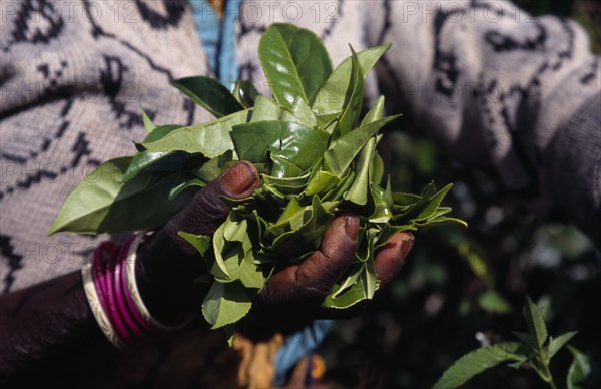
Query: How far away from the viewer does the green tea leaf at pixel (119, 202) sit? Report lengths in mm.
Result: Roughly 702 mm
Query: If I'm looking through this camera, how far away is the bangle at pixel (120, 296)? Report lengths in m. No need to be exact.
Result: Roughly 0.71 m
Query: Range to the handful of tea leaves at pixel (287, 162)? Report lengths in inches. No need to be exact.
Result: Roughly 25 in
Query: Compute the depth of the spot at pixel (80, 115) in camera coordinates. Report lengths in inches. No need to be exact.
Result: Roughly 32 in
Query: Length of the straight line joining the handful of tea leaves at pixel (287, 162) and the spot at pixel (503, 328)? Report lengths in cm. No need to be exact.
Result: Roughly 36 cm
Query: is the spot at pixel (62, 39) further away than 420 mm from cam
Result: Yep
